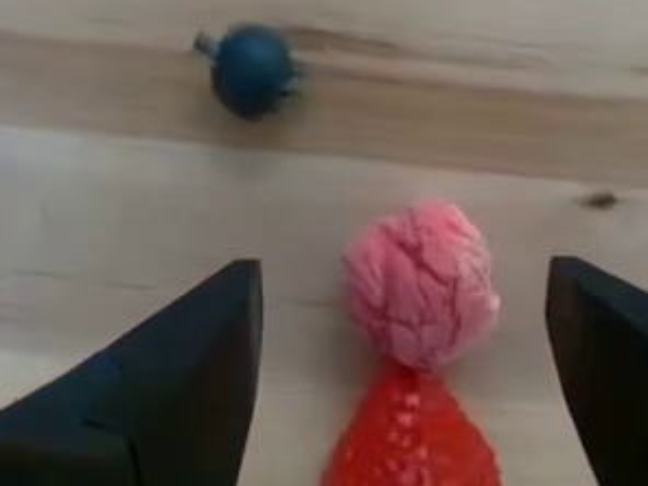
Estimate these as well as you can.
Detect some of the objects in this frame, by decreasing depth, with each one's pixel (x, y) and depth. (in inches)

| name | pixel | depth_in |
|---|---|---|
| blueberry toy | [252, 71] | 4.7 |
| pink crumpled ball | [421, 290] | 4.5 |

